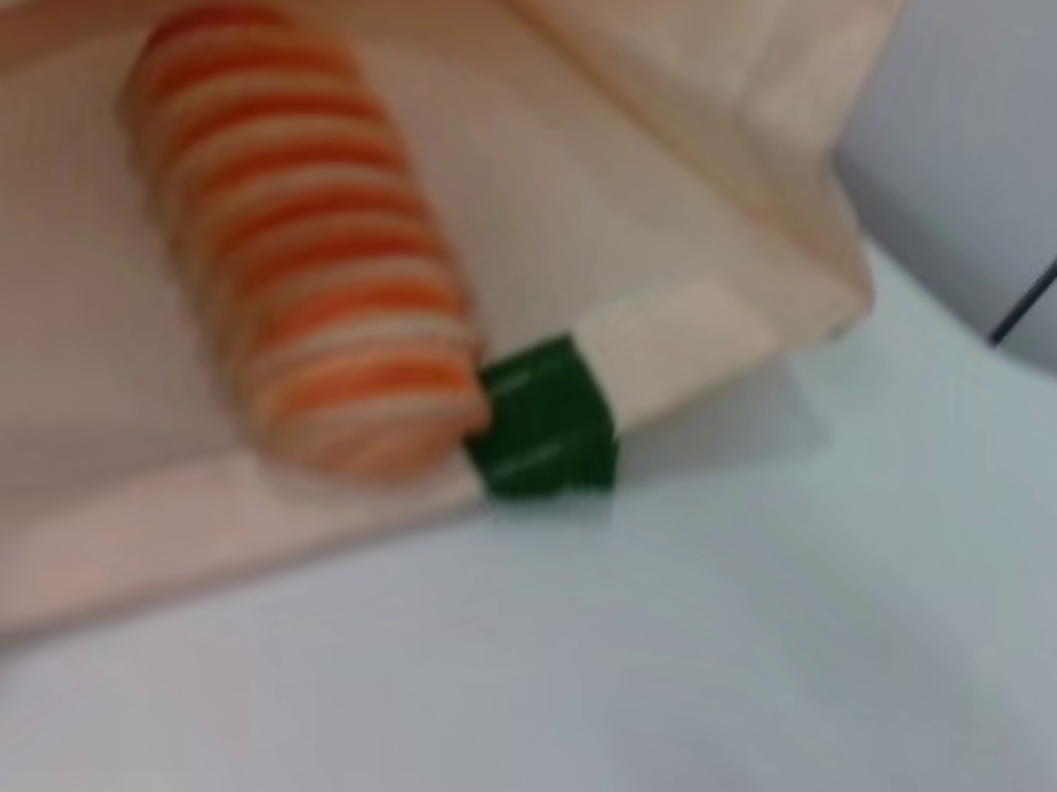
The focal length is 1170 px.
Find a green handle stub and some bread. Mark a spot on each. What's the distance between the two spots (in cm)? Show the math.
Green handle stub: pixel (546, 419), depth: about 29.8 cm
Bread: pixel (302, 242), depth: about 29.0 cm
Offset in the image plane: about 7.4 cm
Depth offset = 29.8 - 29.0 = 0.8 cm
Distance = sqrt(offset in the image plane^2 + depth offset^2) = sqrt(7.4^2 + 0.8^2) = 7.4 cm
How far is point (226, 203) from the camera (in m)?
0.30
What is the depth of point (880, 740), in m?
0.29
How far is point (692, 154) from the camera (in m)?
0.39
